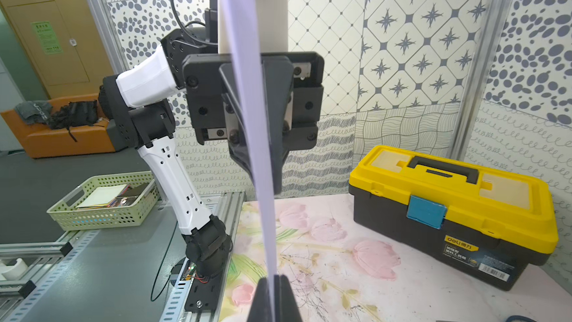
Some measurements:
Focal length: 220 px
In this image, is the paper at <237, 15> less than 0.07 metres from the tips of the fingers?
No
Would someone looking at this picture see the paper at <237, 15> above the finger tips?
Yes
